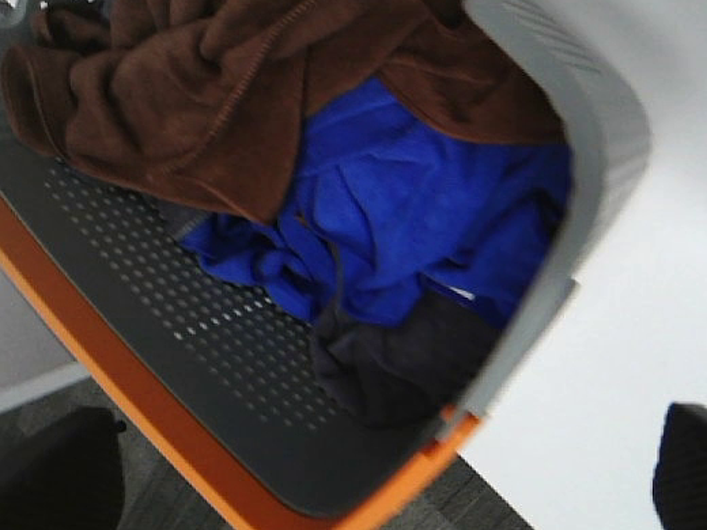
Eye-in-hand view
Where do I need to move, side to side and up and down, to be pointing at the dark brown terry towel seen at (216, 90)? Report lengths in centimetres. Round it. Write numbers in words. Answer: Left by nine centimetres, then up by four centimetres.
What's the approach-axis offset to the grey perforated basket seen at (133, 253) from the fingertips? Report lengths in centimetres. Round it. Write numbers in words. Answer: Thirty-two centimetres.
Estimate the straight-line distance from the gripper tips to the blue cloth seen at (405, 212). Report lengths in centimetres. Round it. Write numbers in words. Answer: Twenty-eight centimetres.
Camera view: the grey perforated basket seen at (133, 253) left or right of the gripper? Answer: Left.
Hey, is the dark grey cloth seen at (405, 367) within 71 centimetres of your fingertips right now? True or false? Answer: True.
